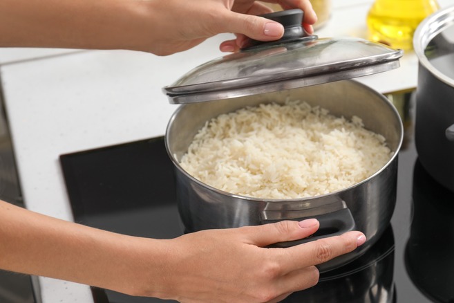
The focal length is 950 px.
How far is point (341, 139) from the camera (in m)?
0.925
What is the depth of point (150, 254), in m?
0.746
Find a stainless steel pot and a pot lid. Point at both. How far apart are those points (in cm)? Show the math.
Stainless steel pot: pixel (329, 207), depth ≈ 78.6 cm
Pot lid: pixel (283, 65), depth ≈ 78.2 cm
Offset across the image ≈ 12.2 cm
Depth offset = 78.6 - 78.2 = 0.4 cm
Distance = √(offset across the image² + depth offset²) = √(12.2² + 0.4²) = 12.2 cm
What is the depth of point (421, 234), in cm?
90.6
